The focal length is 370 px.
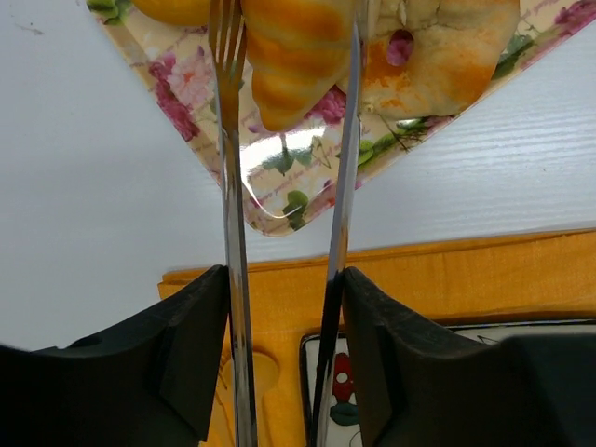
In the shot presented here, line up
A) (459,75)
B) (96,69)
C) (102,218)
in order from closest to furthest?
1. (459,75)
2. (96,69)
3. (102,218)

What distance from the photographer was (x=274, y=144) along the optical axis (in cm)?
24.8

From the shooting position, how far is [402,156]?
241 millimetres

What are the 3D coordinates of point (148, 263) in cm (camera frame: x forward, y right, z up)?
(27.5, -11.5, -2.6)

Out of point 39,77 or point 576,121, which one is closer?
point 576,121

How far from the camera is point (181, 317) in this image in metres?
0.089

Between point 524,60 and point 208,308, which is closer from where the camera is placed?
point 208,308

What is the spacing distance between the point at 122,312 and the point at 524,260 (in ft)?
0.974

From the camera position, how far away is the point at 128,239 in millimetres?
273

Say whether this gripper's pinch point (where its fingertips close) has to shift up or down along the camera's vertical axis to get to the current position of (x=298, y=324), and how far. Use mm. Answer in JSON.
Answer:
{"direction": "down", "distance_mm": 53}

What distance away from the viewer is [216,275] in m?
0.126

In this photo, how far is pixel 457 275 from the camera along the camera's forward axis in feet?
0.814

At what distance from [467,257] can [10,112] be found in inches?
13.46

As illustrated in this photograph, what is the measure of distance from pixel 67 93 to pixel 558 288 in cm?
36.6

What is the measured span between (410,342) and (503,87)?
0.221 meters

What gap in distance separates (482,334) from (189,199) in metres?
0.223

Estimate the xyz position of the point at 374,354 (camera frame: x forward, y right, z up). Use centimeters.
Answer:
(8.1, 1.6, -2.8)

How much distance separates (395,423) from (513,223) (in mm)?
219

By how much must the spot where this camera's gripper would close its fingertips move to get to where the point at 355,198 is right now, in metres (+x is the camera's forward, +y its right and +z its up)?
(0.101, 0.043, 0.037)

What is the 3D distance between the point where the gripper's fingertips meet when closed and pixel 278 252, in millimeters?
114

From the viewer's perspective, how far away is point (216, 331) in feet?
0.385

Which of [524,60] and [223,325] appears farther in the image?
[524,60]

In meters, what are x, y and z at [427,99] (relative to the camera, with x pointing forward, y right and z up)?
(0.214, 0.075, 0.076)

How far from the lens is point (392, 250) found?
253 mm

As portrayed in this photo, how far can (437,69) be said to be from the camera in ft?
0.663

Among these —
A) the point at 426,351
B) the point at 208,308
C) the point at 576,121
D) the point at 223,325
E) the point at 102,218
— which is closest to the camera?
the point at 426,351

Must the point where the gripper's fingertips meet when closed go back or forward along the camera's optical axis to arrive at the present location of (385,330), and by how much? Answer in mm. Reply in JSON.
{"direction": "back", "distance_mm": 70}
